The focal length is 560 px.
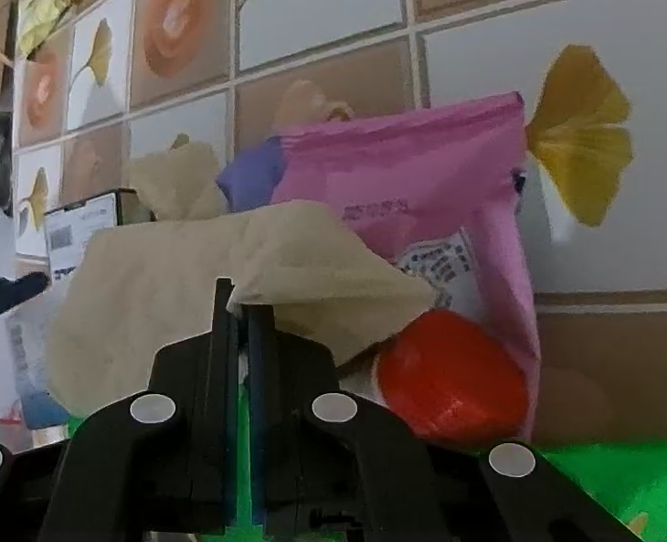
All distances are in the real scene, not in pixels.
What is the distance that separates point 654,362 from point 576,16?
0.344 ft

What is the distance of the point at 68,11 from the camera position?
375mm

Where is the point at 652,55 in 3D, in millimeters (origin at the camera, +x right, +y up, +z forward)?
(96, 56, 136)

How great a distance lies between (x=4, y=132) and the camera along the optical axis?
3.321 feet

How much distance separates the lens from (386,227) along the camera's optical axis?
14.4 cm

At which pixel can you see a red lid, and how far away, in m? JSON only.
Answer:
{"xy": [453, 374], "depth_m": 0.128}

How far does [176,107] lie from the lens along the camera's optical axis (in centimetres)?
27.9

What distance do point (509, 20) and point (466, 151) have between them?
0.215 feet

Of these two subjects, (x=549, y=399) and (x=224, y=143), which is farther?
(x=224, y=143)

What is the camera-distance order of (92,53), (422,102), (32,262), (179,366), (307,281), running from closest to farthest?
(179,366) < (307,281) < (422,102) < (92,53) < (32,262)

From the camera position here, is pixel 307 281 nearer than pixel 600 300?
Yes

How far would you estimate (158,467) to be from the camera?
0.252 feet

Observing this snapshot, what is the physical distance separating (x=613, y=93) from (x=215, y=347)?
130 millimetres

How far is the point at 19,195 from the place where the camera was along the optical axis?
0.432 m

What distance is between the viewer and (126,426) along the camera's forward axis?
3.02 inches

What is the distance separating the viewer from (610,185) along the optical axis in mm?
149

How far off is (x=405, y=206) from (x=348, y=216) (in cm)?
1.7

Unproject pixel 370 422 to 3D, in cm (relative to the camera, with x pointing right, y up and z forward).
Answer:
(0.6, -2.3, 8.3)

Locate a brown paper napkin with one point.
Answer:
[197, 282]

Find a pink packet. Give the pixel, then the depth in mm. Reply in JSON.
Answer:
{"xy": [426, 182], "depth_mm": 137}
